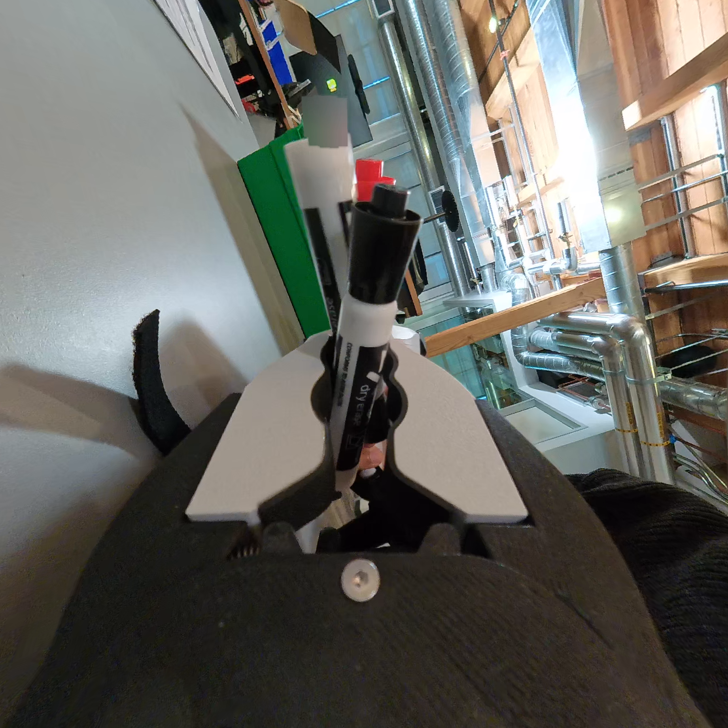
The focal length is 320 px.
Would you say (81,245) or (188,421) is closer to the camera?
(81,245)

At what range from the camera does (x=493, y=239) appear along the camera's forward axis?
4.579 m

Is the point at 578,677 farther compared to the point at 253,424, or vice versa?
the point at 253,424

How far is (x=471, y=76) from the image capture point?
13.332 feet

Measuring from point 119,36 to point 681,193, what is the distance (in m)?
3.727

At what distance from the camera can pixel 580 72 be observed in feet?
6.929

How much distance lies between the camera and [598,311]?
3146mm

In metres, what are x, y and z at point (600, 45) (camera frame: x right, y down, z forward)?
(1.546, -2.078, 2.067)

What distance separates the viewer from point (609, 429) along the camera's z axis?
2.918 meters

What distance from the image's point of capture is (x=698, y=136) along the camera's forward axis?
230.6 cm

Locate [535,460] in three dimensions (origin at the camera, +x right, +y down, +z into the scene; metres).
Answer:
(0.040, 0.023, 0.074)

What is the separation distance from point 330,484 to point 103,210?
0.563 feet

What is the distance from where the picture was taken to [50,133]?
5.40 inches

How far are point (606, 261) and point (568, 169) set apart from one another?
0.781 metres

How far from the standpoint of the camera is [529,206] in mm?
4285

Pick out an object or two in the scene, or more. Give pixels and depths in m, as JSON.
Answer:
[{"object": "black fabric strap", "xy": [152, 373], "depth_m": 0.126}, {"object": "white table", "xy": [88, 189], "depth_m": 0.148}]

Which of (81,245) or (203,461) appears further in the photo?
(81,245)

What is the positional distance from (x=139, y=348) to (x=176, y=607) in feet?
0.305
